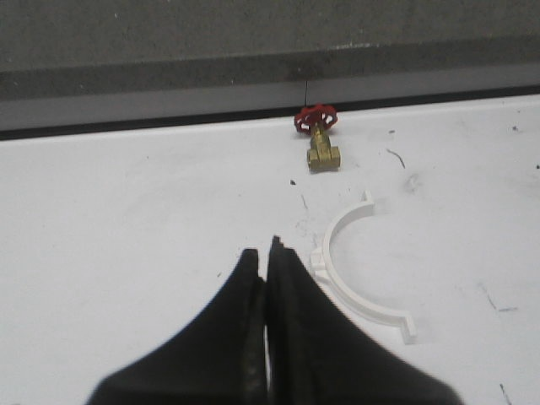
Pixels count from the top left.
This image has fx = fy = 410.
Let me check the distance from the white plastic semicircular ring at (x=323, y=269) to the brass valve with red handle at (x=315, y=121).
About 18.0 cm

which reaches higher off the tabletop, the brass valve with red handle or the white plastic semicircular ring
The brass valve with red handle

